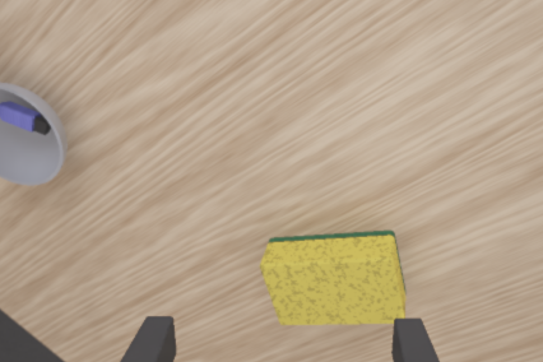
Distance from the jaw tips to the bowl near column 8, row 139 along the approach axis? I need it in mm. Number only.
304
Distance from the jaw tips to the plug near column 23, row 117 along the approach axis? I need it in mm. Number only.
283
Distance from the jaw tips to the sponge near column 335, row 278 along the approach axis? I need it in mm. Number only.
236
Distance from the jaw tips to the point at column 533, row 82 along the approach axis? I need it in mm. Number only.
220
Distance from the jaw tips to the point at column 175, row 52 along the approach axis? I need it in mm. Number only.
265
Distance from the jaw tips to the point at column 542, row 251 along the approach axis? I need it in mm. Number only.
238
